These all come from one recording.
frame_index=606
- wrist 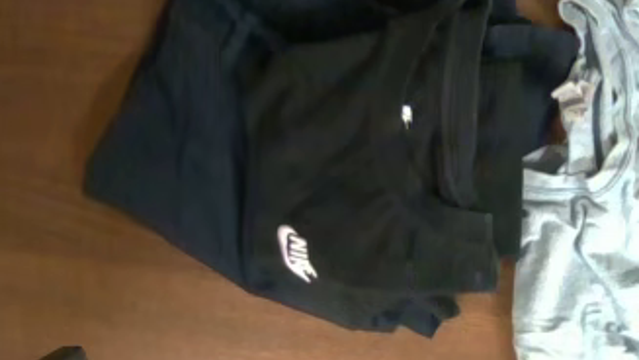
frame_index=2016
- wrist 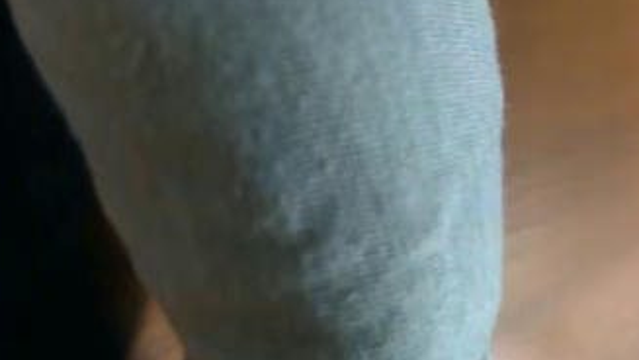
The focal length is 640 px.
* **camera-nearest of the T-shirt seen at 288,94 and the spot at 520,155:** the T-shirt seen at 288,94
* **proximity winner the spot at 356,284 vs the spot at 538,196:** the spot at 356,284
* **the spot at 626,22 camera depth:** 45.9 cm
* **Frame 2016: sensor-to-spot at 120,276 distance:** 28.5 cm
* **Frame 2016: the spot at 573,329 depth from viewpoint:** 42.9 cm
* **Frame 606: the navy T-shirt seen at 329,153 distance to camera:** 40.1 cm
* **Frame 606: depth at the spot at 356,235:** 39.0 cm
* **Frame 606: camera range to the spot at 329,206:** 39.9 cm
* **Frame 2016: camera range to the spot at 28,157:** 26.0 cm
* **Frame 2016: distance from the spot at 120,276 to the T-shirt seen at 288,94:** 24.1 cm
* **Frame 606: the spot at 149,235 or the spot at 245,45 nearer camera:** the spot at 245,45
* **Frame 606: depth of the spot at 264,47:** 43.1 cm
